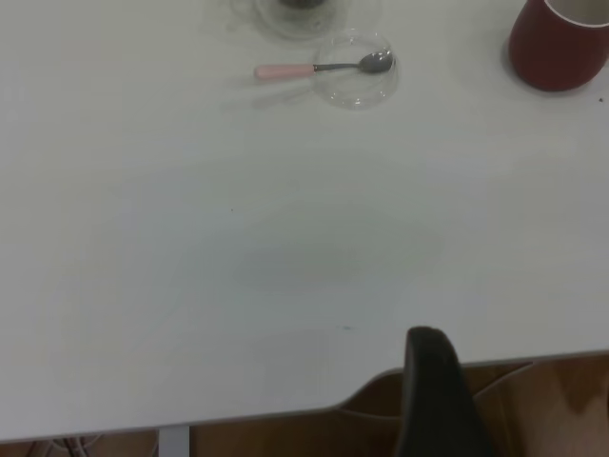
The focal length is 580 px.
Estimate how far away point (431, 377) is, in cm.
10.0
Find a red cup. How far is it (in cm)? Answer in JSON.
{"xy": [559, 38], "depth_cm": 51.4}
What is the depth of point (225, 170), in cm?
53.6
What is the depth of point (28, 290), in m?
0.488
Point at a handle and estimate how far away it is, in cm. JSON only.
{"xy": [265, 71], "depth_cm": 57.8}
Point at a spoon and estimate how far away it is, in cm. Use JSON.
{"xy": [377, 62], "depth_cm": 58.4}
